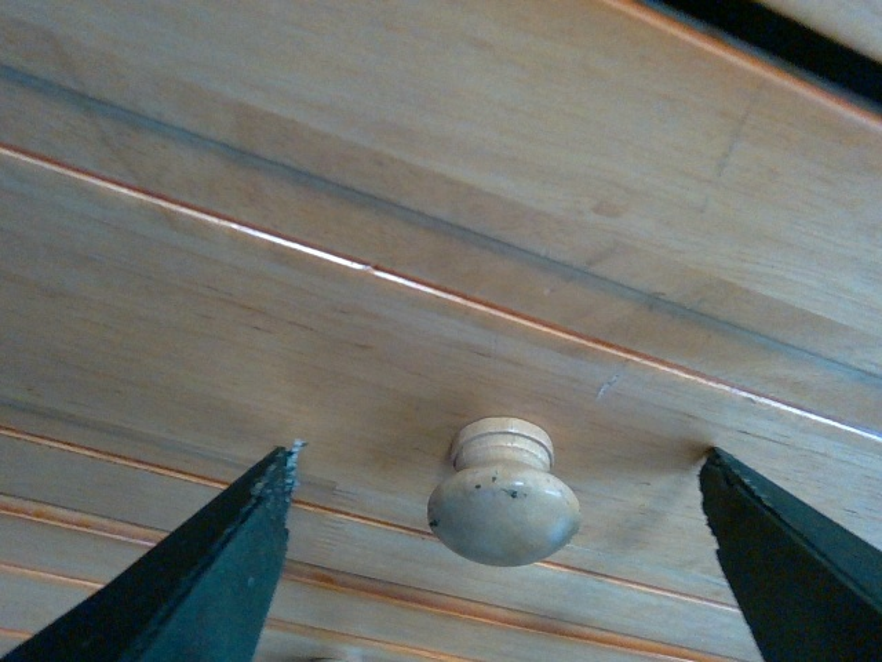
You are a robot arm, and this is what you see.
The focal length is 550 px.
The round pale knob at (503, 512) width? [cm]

Around 2.3 centimeters, I'd say.

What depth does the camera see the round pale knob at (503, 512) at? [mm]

It's 86 millimeters away.

